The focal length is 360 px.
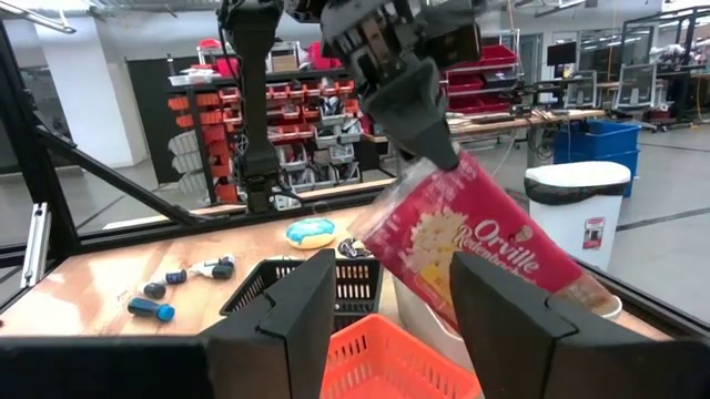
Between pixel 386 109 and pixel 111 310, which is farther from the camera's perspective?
pixel 111 310

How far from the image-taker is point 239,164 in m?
0.701

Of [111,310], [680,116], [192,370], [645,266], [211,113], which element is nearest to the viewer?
[192,370]

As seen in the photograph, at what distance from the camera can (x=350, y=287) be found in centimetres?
41.7

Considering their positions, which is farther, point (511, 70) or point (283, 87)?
point (511, 70)

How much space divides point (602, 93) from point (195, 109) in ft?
15.376

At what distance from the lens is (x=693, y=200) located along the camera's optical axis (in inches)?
102.57

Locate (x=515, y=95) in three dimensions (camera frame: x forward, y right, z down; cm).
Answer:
(301.3, 132.5, -89.8)

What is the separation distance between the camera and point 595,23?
448.0 centimetres

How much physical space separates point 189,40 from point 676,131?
6.357m

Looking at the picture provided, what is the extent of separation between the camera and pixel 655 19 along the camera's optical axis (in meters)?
4.197

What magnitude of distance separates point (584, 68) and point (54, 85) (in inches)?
254.04

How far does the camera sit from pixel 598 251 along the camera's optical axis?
169.5 cm

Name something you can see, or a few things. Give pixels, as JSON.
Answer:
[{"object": "red popcorn bag", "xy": [477, 249]}]

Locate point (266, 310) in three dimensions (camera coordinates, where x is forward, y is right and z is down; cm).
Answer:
(6.7, -1.7, 2.0)

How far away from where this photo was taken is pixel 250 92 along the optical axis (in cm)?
62.0

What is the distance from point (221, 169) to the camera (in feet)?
8.308

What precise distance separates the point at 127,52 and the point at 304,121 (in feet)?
10.784
